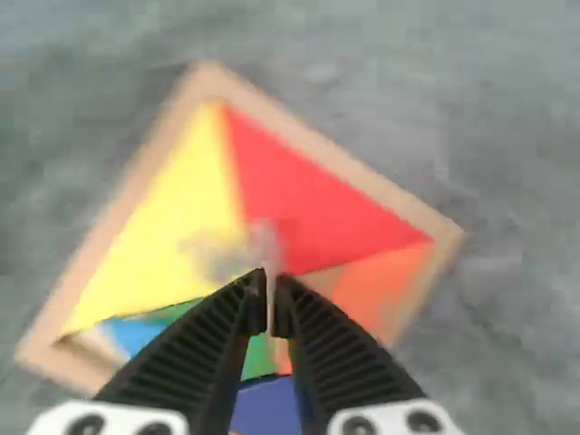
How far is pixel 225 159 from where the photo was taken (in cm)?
15.0

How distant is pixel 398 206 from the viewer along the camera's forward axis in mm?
160

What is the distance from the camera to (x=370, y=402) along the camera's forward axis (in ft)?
0.262

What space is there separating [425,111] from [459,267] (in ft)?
0.218

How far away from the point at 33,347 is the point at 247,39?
0.137 m

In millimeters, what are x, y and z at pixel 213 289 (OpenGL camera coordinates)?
(-27, -29, -152)

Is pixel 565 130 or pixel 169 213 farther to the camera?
pixel 565 130

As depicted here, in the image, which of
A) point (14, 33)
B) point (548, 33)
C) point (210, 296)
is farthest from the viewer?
point (548, 33)

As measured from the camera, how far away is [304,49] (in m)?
0.159

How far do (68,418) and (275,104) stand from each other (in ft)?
0.377

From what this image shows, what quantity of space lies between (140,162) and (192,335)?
0.076 metres

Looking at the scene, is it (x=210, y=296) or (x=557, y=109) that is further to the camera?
(x=557, y=109)

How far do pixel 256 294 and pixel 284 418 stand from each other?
7.1 centimetres

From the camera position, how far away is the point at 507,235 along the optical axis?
175 millimetres

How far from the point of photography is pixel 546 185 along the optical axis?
0.575 feet

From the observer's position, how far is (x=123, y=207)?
14.8 cm

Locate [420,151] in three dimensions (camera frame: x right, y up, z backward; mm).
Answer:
(55, 25, -168)

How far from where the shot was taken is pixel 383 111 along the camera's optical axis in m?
0.165

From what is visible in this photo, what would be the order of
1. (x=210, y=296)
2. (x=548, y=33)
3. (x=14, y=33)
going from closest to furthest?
(x=210, y=296) → (x=14, y=33) → (x=548, y=33)

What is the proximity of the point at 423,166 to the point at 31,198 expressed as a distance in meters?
0.151

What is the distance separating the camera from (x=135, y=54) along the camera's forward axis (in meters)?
0.152

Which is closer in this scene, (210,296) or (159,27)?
(210,296)

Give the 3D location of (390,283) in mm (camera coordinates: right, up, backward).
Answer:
(41, -28, -161)
